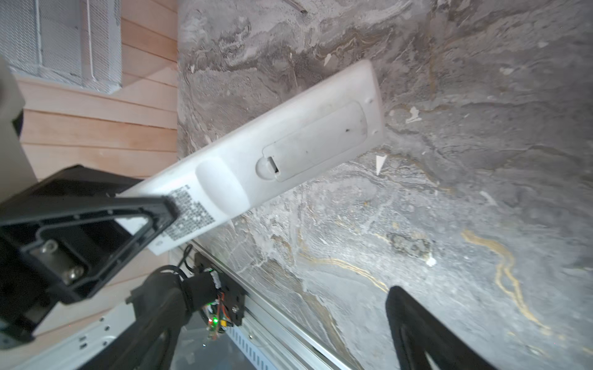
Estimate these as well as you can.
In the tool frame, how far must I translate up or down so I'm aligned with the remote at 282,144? up: 5.2 centimeters
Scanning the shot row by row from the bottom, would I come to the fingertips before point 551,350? no
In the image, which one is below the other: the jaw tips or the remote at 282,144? the jaw tips
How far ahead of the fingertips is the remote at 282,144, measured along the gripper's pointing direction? 5.3 centimeters
